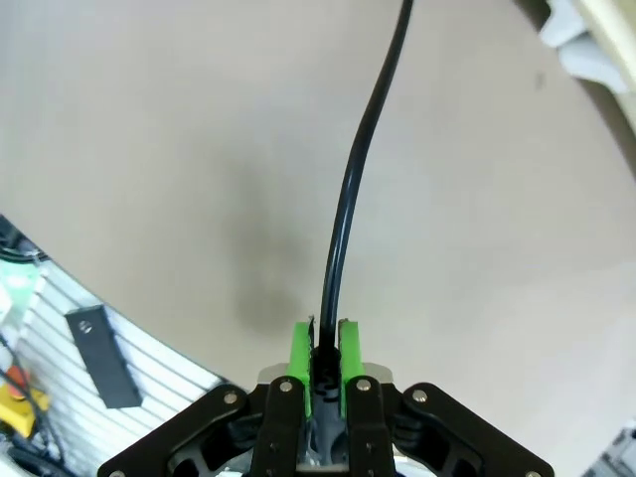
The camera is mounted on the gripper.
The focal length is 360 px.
pixel (429, 316) z-depth = 28.3 cm
nearer of pixel (383, 158) and pixel (498, 438) = Pixel (498, 438)
pixel (379, 23) to pixel (448, 253) straight line = 18.2 cm
pixel (418, 25) depth value = 22.1 cm
